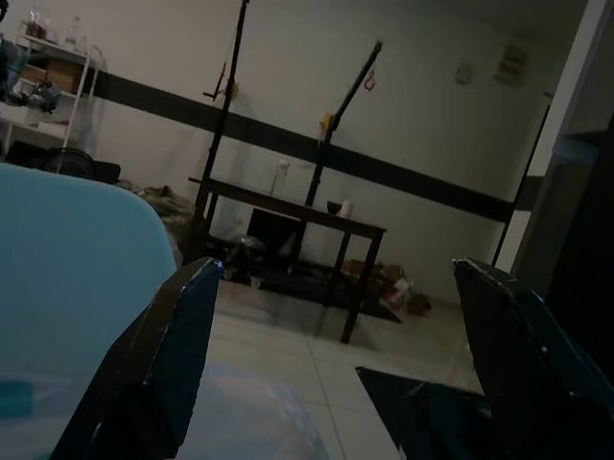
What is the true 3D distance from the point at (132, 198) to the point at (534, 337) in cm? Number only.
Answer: 37.4
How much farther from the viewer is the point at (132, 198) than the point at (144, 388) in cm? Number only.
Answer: 30.8
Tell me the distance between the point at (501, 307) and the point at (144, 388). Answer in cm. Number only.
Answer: 7.5
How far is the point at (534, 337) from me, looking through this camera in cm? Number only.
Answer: 7.3
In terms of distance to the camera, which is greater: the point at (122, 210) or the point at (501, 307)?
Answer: point at (122, 210)
